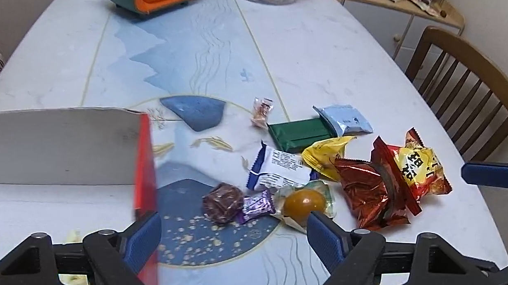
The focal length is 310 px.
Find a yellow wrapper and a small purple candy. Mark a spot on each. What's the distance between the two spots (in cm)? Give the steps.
Yellow wrapper: pixel (318, 156), depth: about 35.1 cm
Small purple candy: pixel (259, 205), depth: about 31.9 cm
Offset in the image plane: about 8.8 cm
Depth offset = 35.1 - 31.9 = 3.2 cm
Straight-line distance = sqrt(offset in the image plane^2 + depth offset^2) = sqrt(8.8^2 + 3.2^2) = 9.4 cm
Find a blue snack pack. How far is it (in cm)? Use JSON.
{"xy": [343, 119], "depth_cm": 41.2}
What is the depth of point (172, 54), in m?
0.50
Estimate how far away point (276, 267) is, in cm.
28.6
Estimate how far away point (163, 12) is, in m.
0.61
